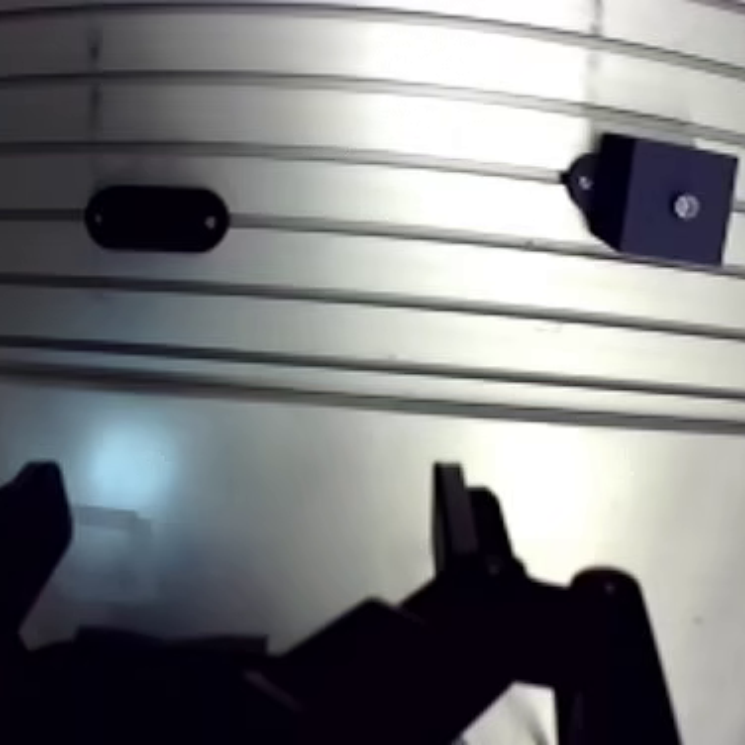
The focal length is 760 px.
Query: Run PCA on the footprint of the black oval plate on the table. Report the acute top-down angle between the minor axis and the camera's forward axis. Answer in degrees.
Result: 3 degrees
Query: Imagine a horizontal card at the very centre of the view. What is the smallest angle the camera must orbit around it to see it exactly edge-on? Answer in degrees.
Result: 71 degrees
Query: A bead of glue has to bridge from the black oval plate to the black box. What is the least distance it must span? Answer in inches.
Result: 9.5 inches
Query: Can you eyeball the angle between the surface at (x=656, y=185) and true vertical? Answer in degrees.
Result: 89 degrees
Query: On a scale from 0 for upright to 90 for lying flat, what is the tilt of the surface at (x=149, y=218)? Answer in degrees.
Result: 66 degrees
